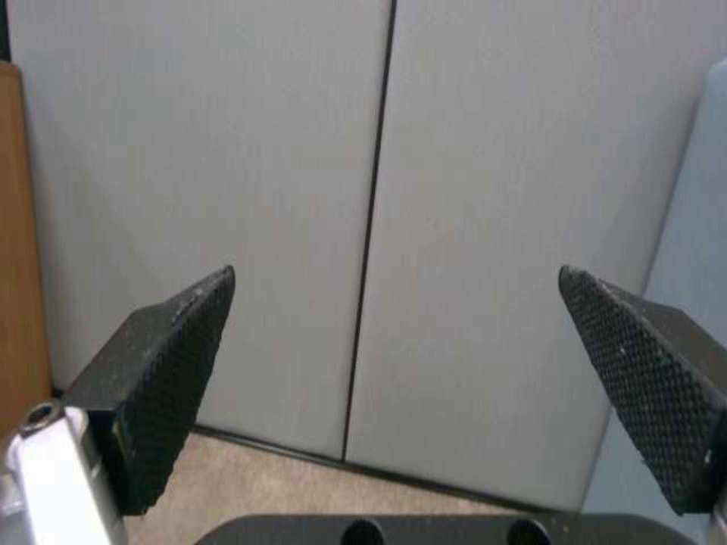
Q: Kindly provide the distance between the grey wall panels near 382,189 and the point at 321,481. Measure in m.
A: 0.378 m.
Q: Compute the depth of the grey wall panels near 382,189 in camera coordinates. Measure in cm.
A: 50.1 cm.
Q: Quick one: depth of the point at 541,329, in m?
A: 0.509 m.
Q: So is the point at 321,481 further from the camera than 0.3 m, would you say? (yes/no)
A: Yes.
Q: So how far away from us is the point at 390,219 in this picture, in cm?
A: 50.9 cm.
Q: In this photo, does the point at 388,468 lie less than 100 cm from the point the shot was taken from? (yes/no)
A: Yes.
